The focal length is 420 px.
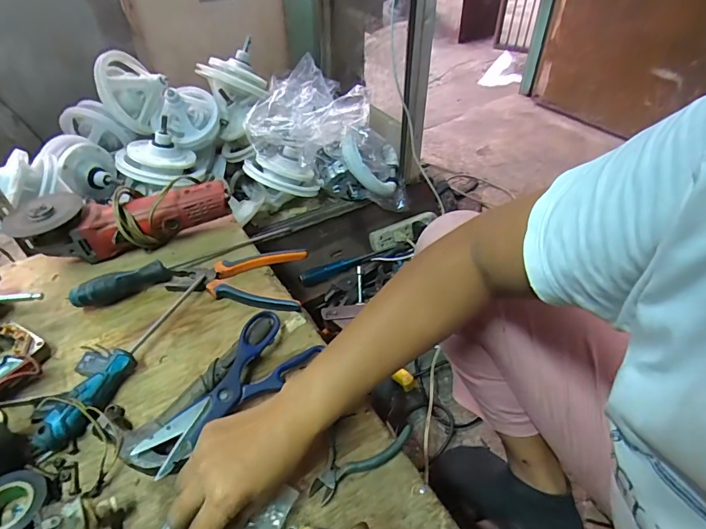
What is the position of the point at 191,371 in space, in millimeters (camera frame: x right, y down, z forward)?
(-184, 123, 486)

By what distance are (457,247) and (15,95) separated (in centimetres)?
117.2

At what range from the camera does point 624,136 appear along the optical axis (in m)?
1.65

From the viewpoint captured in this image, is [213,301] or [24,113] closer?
[213,301]

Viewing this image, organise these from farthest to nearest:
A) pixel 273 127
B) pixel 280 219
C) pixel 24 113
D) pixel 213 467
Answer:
pixel 24 113 > pixel 280 219 > pixel 273 127 > pixel 213 467

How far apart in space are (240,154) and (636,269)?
81.6 cm

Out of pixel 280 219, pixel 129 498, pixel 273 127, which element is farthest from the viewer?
pixel 280 219

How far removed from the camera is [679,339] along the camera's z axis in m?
0.22

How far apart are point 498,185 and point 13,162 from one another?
1.26 meters

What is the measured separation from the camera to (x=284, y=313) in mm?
548

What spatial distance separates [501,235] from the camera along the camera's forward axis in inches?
14.49

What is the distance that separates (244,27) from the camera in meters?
1.19

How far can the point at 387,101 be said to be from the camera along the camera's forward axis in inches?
38.06

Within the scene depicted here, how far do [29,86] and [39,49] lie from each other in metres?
0.11

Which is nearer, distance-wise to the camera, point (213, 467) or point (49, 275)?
point (213, 467)

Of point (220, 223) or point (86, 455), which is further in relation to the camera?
point (220, 223)

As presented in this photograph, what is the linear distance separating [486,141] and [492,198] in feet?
1.31

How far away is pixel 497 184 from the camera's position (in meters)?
1.41

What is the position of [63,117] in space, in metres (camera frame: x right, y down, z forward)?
(-0.580, -0.295, 0.855)

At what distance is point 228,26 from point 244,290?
932 millimetres

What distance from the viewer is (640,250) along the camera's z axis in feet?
0.79

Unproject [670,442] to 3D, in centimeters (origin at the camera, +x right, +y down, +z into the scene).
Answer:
(16.2, 9.1, 21.4)

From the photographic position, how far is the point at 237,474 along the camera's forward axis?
322 mm
